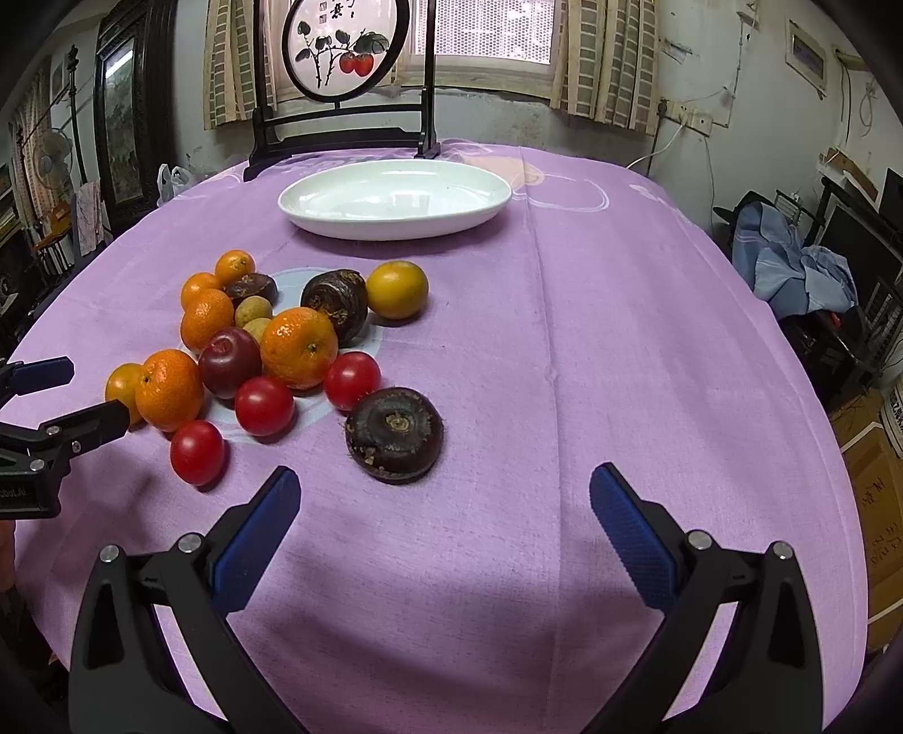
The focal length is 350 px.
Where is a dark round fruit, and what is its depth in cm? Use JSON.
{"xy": [393, 432], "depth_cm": 14.2}
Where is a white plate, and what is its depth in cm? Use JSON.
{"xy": [412, 197], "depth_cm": 37.3}
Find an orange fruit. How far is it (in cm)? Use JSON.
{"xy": [299, 345], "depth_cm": 16.1}
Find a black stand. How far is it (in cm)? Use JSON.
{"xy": [268, 151], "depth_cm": 52.4}
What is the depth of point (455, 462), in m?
0.151
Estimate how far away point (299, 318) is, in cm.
16.4
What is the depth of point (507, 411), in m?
0.172
